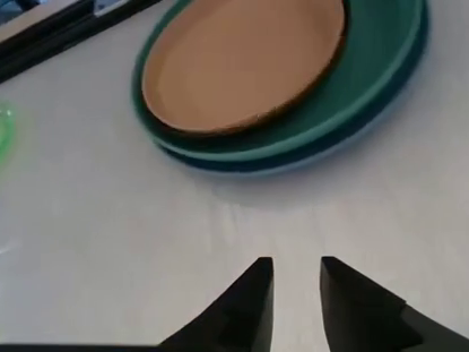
How far would the fingers have to move in a straight line to touch the large teal-green plate located at <384, 20>? Round it. 24 centimetres in a straight line.
